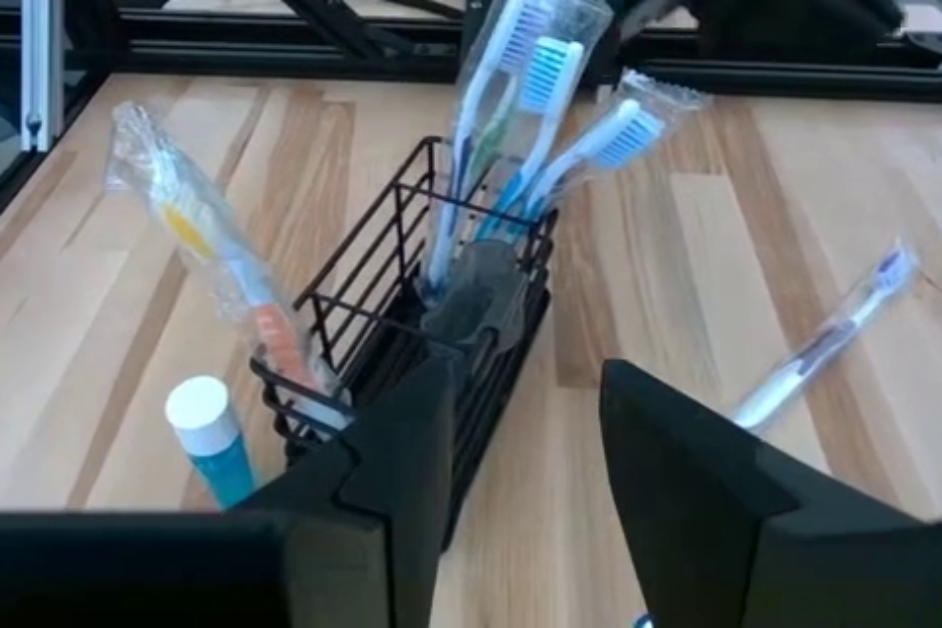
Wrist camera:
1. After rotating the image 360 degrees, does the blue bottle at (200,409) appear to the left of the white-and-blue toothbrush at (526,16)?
Yes
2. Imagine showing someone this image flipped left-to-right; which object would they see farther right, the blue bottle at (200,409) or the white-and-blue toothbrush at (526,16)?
The blue bottle
